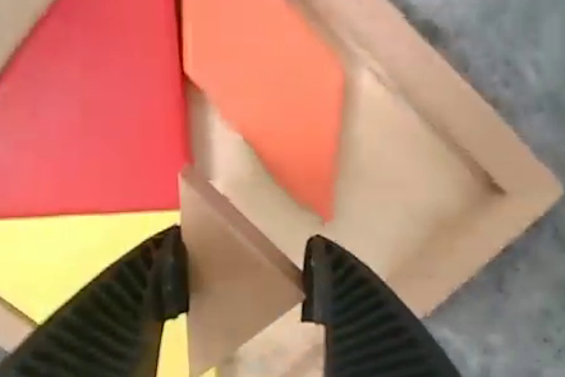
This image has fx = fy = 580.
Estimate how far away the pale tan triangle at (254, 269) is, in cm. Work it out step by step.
Actual span: about 2.2 cm
Opposite edges: (188, 273), (296, 267)
Apparent span = sqrt((296 - 188)^2 + (273 - 267)^2) = 108 px
Depth = focal length * actual span / apparent span = 580 * 2.2 / 108 = 11.8 cm
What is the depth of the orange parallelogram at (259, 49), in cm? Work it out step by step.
Actual span: about 2.9 cm
Opposite edges: (206, 95), (302, 13)
Apparent span = sqrt((302 - 206)^2 + (95 - 13)^2) = 126 px
Depth = focal length * actual span / apparent span = 580 * 2.9 / 126 = 13.3 cm
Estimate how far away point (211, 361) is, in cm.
12.5
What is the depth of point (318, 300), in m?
0.104
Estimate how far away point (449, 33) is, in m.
0.136
